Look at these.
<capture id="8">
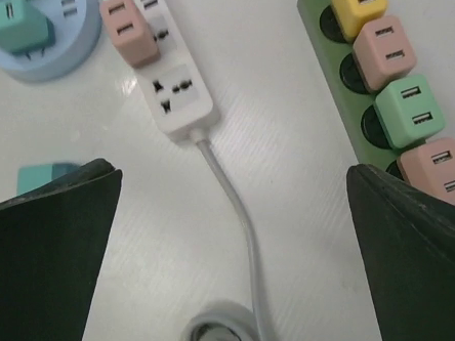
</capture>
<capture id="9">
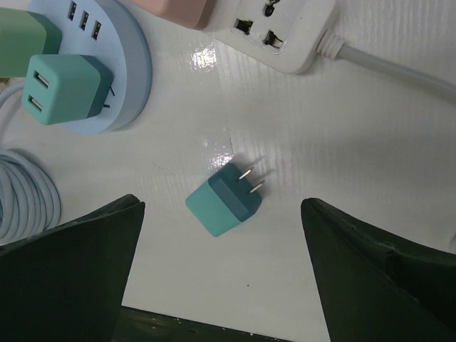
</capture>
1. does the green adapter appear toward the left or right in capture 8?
Right
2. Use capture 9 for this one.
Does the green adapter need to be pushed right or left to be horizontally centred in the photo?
Right
